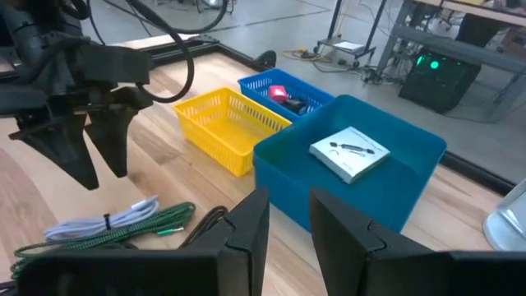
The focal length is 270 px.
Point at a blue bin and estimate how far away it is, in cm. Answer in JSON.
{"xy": [384, 192], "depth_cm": 39.7}
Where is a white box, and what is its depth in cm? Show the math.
Location: (349, 152)
Opposite edges: (331, 136), (369, 169)
Span in pixels = sqrt((369 - 331)^2 + (169 - 136)^2) = 50 px
Physical span ≈ 8.3 cm
Distance = focal length * physical span / span in pixels = 270 * 8.3 / 50 = 44.8 cm
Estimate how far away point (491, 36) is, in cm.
229.3
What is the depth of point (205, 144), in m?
0.395
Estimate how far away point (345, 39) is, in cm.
336.9
